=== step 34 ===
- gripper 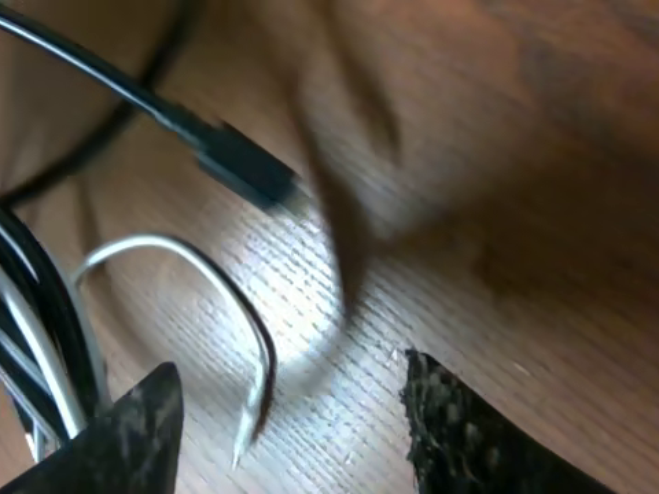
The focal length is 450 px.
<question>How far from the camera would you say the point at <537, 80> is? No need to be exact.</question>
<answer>11cm</answer>
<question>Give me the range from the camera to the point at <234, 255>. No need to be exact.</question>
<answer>14cm</answer>
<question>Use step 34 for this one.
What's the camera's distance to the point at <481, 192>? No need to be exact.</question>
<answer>11cm</answer>
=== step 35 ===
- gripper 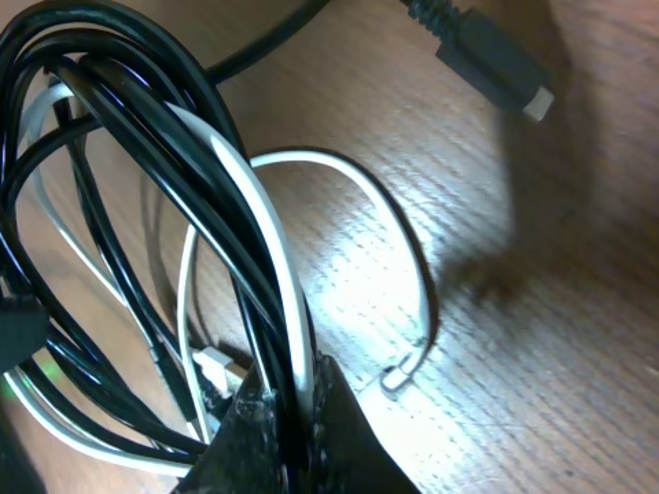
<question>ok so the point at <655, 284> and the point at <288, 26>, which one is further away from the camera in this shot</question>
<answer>the point at <288, 26></answer>
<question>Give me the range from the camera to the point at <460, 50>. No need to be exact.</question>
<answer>10cm</answer>
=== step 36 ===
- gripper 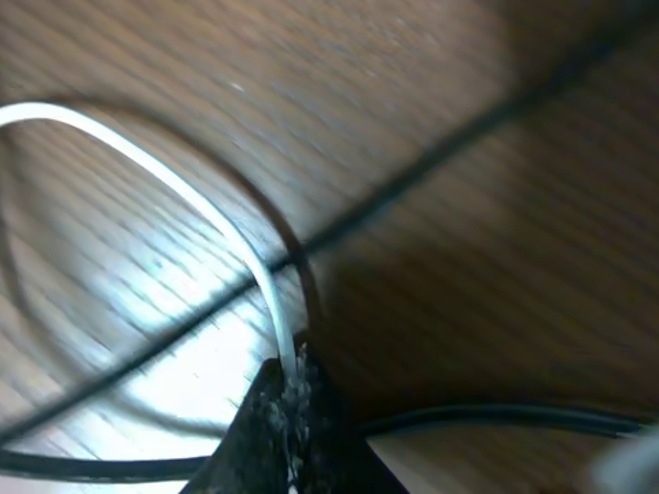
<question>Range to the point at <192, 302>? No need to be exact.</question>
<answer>10cm</answer>
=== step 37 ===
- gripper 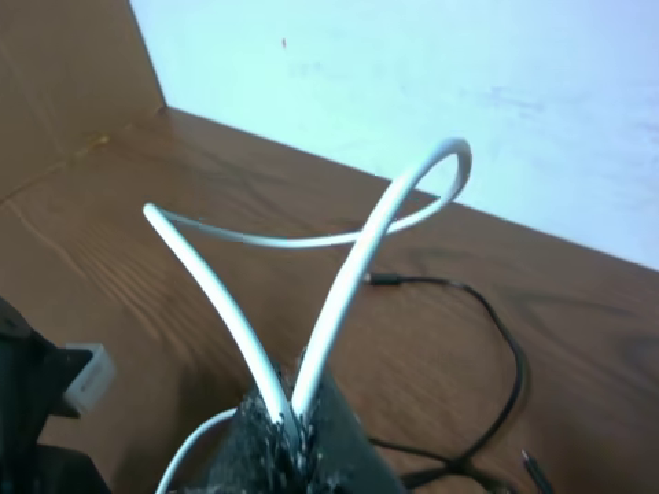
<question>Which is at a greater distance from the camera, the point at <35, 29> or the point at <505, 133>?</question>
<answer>the point at <35, 29></answer>
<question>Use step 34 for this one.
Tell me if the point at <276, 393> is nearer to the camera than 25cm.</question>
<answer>yes</answer>
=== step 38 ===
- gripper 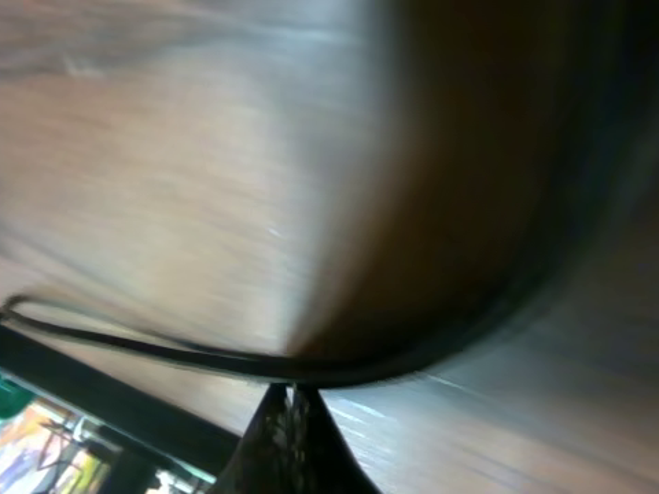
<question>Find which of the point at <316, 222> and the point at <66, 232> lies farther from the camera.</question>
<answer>the point at <66, 232></answer>
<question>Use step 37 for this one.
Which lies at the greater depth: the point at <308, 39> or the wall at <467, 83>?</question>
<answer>the point at <308, 39></answer>
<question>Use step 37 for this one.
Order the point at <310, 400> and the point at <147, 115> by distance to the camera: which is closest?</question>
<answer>the point at <310, 400></answer>
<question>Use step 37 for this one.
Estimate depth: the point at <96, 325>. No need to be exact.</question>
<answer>49cm</answer>
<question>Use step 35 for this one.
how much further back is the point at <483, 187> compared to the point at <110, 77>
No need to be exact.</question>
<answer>2cm</answer>
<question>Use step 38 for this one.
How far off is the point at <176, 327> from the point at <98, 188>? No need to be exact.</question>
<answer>5cm</answer>
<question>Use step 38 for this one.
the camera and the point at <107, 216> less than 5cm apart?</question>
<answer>no</answer>
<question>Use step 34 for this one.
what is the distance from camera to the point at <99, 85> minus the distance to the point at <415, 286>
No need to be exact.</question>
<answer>2cm</answer>
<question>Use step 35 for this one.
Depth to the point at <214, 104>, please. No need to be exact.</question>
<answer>9cm</answer>
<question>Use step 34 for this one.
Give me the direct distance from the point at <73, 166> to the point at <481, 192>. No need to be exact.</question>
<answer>14cm</answer>
